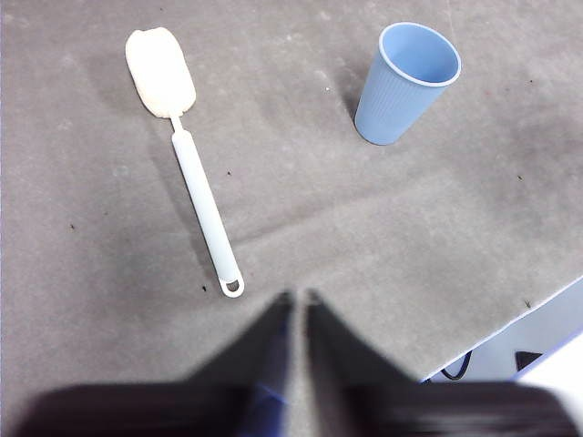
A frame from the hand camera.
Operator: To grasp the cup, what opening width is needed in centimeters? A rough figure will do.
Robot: 7 cm
